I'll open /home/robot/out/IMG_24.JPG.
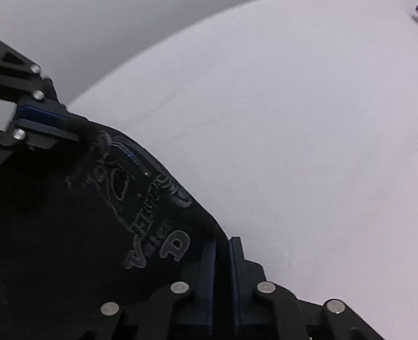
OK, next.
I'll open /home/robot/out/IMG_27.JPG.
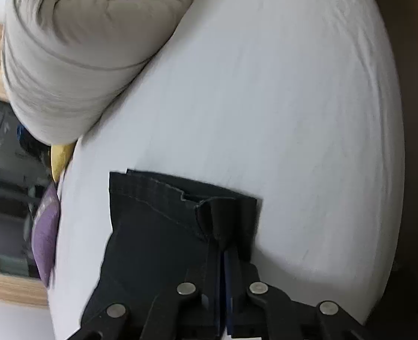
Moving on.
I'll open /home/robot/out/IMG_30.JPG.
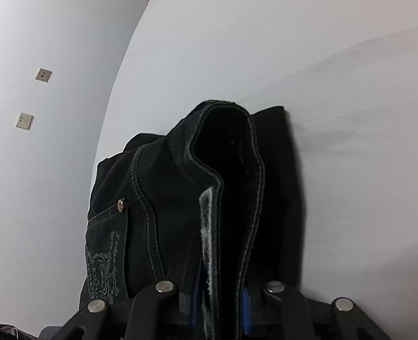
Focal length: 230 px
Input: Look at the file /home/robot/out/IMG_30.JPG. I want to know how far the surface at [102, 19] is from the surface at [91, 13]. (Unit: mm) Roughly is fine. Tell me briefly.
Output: roughly 113 mm
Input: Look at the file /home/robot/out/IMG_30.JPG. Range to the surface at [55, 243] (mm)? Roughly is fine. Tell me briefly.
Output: Looks like 899 mm.
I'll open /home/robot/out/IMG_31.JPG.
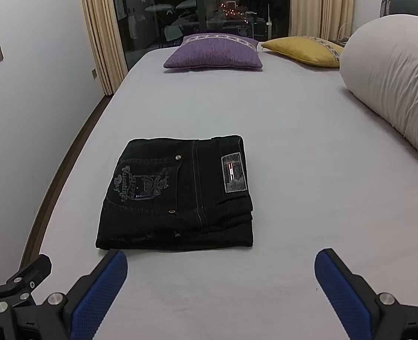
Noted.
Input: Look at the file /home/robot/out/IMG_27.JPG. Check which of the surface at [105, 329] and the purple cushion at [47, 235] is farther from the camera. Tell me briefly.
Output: The purple cushion at [47, 235] lies farther out.
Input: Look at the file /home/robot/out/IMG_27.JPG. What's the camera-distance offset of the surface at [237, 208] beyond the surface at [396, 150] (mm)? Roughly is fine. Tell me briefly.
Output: 42 mm more distance.
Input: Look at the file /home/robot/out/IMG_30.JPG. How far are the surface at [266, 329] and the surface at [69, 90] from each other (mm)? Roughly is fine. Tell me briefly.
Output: I'd say 1408 mm.
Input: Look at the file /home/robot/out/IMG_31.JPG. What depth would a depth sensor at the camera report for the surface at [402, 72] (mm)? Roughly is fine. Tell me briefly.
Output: 432 mm.
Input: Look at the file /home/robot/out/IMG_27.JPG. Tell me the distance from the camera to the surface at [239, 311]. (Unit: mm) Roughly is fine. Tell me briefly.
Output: Around 69 mm.
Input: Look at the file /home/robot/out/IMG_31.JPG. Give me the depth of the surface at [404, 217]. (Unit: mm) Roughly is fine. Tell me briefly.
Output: I'd estimate 349 mm.
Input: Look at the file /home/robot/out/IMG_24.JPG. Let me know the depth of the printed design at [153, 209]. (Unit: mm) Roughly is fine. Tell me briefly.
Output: Approximately 131 mm.
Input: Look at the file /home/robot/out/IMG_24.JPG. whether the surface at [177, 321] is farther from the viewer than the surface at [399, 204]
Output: no
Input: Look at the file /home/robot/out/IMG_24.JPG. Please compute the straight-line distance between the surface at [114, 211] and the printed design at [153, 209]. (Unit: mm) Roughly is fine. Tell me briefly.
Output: Around 28 mm, point to point.
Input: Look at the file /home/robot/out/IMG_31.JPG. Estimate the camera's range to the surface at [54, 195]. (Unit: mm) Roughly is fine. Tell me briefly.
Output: About 1386 mm from the camera.
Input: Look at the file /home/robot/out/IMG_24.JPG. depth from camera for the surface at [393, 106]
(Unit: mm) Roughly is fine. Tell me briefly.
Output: It's 187 mm away.
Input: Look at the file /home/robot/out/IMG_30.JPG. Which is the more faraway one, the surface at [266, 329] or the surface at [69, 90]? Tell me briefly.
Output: The farther one is the surface at [69, 90].
